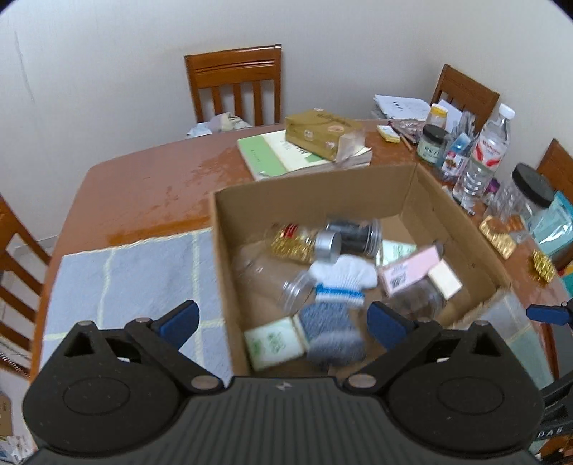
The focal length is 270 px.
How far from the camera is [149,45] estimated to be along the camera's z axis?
2.377ft

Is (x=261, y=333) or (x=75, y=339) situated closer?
(x=75, y=339)

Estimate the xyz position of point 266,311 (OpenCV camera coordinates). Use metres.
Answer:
(-0.020, 0.085, 0.310)

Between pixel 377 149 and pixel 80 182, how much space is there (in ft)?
4.411

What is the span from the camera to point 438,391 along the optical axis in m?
0.049

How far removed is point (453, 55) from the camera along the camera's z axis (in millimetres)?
900

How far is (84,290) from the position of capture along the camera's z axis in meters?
0.314

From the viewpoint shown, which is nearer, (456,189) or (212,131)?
(456,189)

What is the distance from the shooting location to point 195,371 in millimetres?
64

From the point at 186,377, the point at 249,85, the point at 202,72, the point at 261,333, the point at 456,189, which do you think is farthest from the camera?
the point at 249,85

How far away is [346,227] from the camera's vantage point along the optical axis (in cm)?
33.8

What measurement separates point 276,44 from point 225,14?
0.800 ft

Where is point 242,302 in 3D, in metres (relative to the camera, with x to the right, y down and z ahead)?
(-0.049, 0.075, 0.315)

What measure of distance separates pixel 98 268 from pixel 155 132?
35.56 inches

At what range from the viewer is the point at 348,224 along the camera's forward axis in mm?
342

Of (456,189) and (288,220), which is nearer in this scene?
(288,220)

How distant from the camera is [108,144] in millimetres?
973

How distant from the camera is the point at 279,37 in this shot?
847 mm

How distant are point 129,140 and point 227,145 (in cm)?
76.3

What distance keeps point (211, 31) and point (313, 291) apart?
1.027 m

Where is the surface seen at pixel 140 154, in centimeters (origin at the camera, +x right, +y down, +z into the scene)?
(-34.1, -20.5, 54.7)

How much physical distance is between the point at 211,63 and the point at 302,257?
0.917 meters

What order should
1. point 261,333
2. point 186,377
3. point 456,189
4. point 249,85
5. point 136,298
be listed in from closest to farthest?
point 186,377 < point 261,333 < point 136,298 < point 456,189 < point 249,85
